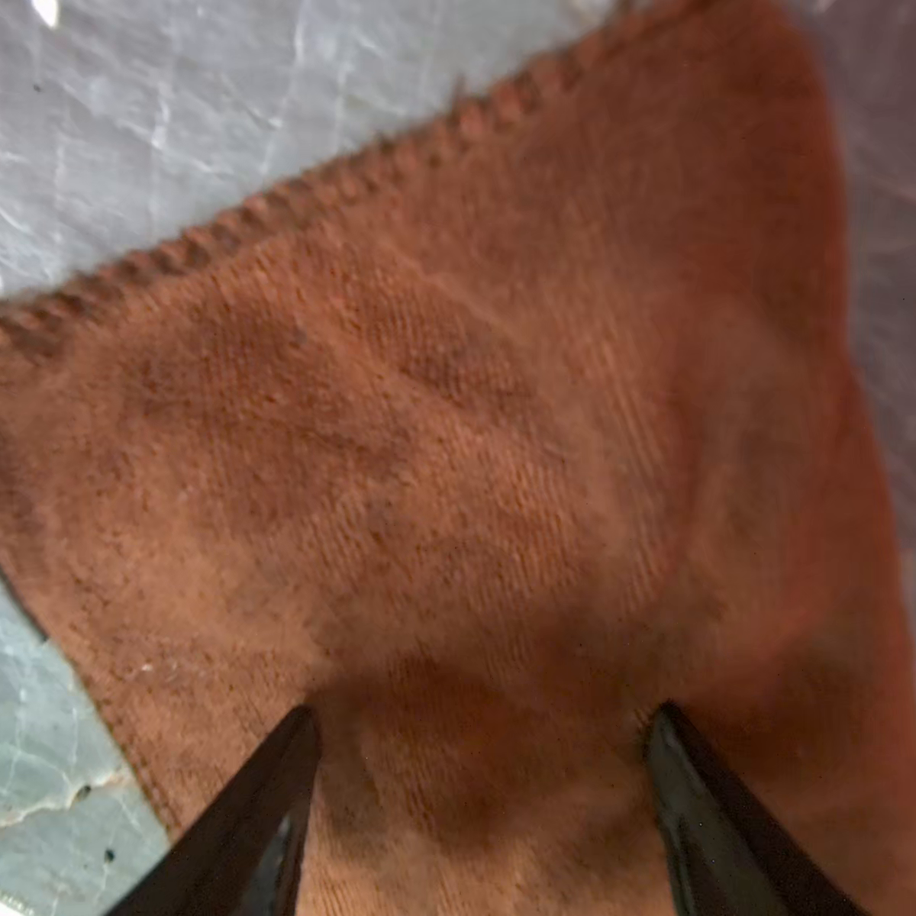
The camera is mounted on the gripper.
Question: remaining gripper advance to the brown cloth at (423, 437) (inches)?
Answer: approximately 0.5 in

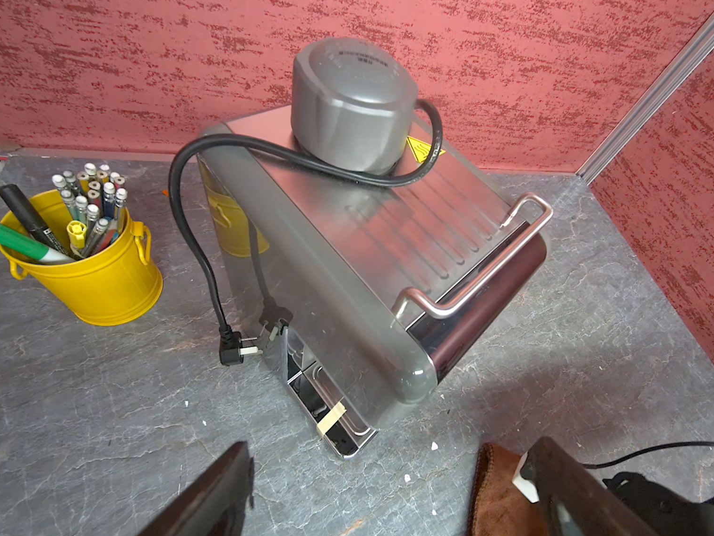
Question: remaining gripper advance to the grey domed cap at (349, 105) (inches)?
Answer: approximately 5.0 in

